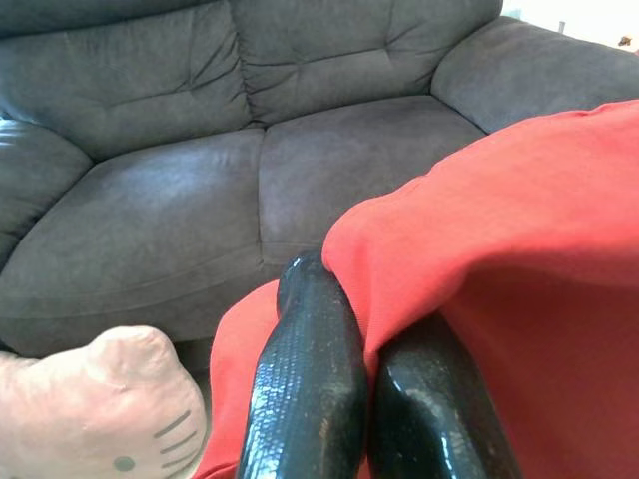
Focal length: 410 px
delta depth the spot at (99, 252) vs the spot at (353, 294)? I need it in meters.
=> 0.647
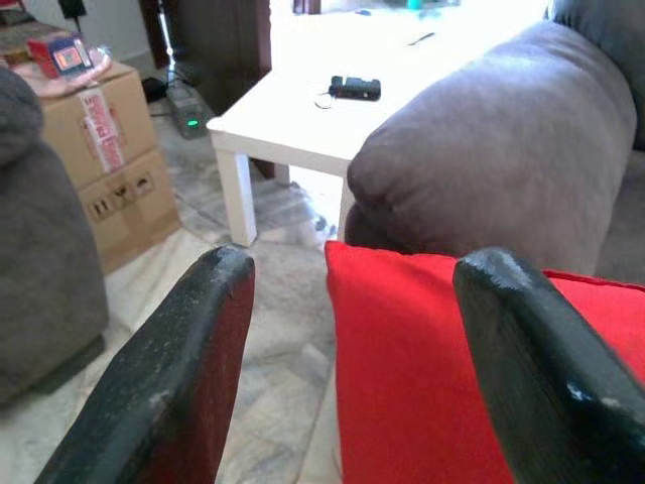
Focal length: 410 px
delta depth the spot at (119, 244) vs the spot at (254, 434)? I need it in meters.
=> 0.196
